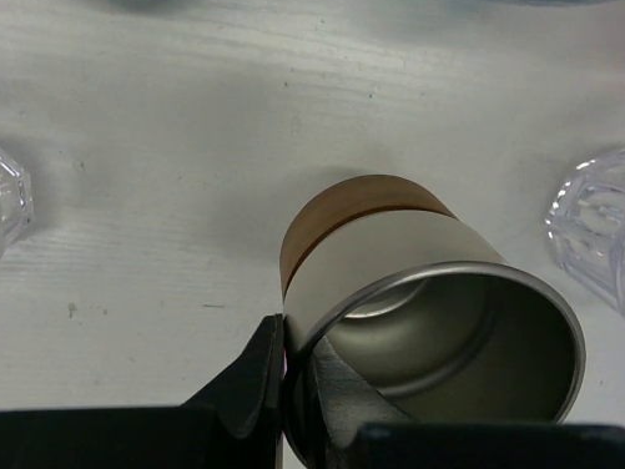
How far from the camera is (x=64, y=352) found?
0.726 feet

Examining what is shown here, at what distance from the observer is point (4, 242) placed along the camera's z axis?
0.668ft

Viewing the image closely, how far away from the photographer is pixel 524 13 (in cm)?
20.9

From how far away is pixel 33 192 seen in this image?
0.655ft

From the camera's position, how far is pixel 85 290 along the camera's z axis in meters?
0.215

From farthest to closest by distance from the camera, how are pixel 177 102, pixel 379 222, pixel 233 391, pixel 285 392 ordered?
pixel 177 102 > pixel 379 222 > pixel 285 392 > pixel 233 391

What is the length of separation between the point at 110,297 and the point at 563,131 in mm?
218

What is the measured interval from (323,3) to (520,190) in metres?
0.121

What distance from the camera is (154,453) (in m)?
0.031

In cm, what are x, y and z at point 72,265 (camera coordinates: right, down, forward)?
(-10.5, 1.3, 21.1)

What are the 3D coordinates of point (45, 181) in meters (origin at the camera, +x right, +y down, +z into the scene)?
(-0.110, -0.022, 0.199)

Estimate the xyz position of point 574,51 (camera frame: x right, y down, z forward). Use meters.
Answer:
(0.113, -0.079, 0.217)

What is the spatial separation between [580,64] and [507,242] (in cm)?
8.4

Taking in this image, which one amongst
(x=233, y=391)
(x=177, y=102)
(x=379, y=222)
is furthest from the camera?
(x=177, y=102)

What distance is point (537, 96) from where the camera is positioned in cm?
22.0

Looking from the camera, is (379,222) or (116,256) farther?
(116,256)

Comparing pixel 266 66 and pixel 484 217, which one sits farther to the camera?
pixel 484 217

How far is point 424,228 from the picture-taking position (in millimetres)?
126

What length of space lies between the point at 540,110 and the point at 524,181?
32 millimetres

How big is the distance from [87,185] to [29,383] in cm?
10.2

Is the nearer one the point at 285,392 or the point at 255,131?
the point at 285,392

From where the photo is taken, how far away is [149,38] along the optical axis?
0.624ft

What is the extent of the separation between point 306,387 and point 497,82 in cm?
17.0
